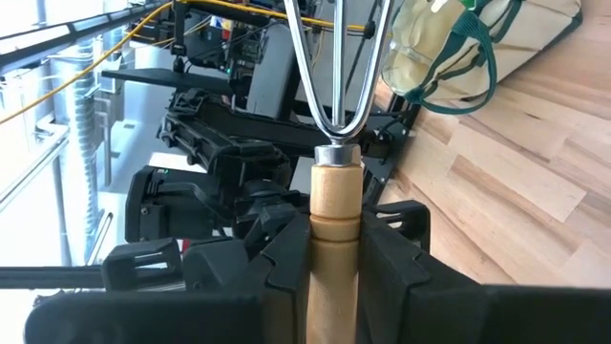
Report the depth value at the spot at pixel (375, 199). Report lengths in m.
0.678 metres
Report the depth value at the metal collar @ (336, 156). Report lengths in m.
0.094 metres
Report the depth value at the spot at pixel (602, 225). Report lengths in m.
0.312 metres
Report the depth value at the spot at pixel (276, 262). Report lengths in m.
0.068 metres
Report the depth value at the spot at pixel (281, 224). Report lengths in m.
0.176 metres
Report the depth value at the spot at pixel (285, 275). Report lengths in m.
0.063 metres
